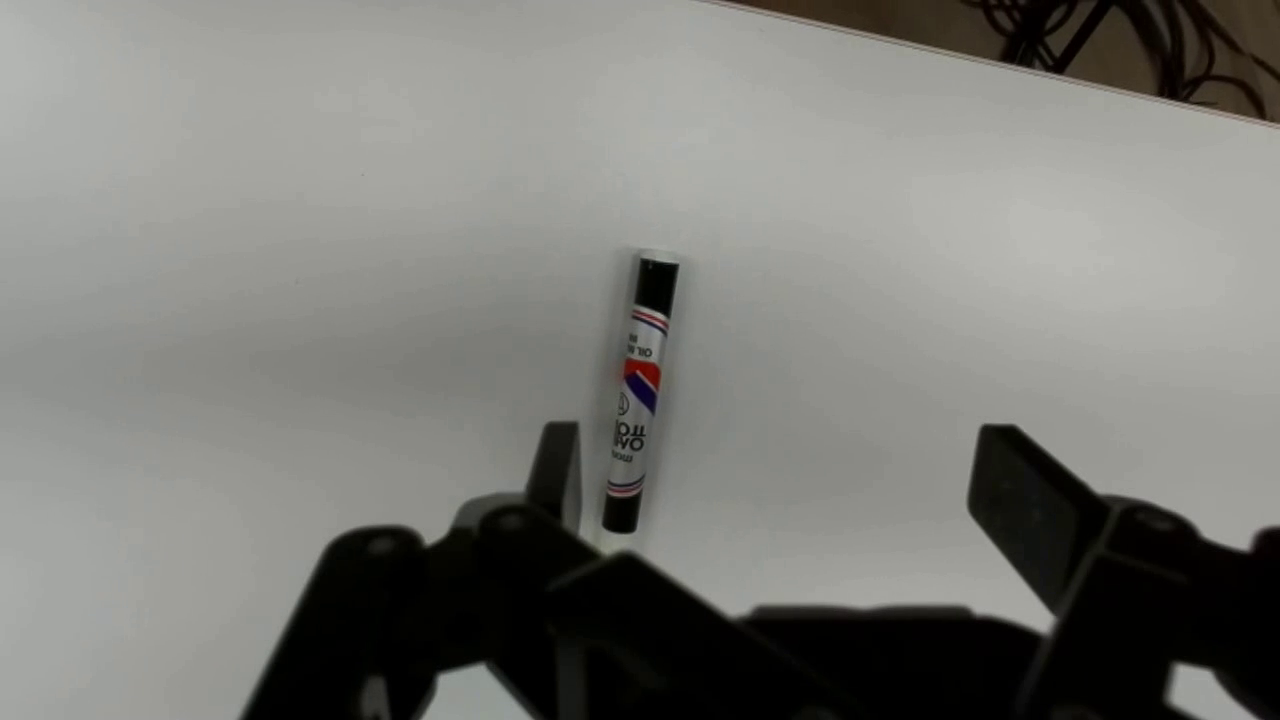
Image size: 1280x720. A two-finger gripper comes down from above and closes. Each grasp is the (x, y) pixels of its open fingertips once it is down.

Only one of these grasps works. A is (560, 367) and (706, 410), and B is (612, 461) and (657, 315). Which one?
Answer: A

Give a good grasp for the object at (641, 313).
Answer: [[591, 388], [677, 397]]

